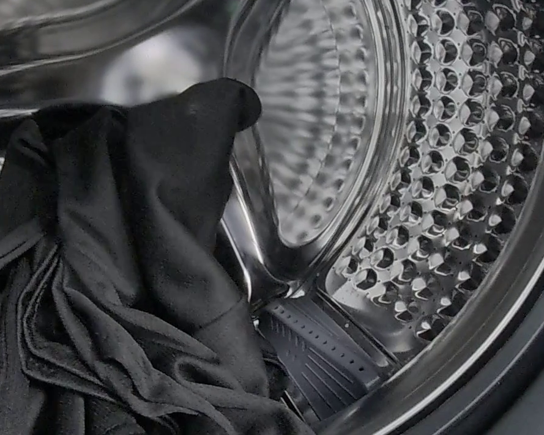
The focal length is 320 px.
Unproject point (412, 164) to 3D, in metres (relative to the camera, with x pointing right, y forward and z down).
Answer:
(0.144, 0.333, -0.058)

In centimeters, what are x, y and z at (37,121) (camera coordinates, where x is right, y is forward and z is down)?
(-16.1, 19.1, -8.0)

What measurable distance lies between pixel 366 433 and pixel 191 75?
0.816ft

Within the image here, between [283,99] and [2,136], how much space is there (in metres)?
0.23

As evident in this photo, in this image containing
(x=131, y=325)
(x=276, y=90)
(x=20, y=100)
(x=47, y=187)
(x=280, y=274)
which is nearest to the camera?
(x=131, y=325)

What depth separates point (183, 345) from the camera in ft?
0.38

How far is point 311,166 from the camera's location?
1.115 ft

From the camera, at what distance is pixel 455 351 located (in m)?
0.14

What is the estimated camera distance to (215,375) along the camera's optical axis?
111 mm

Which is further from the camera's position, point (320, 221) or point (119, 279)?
point (320, 221)

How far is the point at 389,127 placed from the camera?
33.7 cm

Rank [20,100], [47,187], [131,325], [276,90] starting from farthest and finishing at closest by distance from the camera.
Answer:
[276,90] > [20,100] > [47,187] > [131,325]

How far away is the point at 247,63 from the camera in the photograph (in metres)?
0.25

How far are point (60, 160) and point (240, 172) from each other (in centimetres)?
15.6

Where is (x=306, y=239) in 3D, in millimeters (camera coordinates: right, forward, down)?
(38, 364, 24)

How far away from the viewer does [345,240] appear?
374 millimetres

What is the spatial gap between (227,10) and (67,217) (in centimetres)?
19.3

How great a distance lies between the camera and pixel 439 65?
29.2 centimetres

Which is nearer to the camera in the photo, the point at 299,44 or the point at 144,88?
the point at 144,88

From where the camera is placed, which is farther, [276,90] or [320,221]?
[320,221]

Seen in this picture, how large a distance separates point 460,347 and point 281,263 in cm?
22.3

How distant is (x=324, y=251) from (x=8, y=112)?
33.7 centimetres

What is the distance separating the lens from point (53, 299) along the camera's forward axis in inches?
4.12
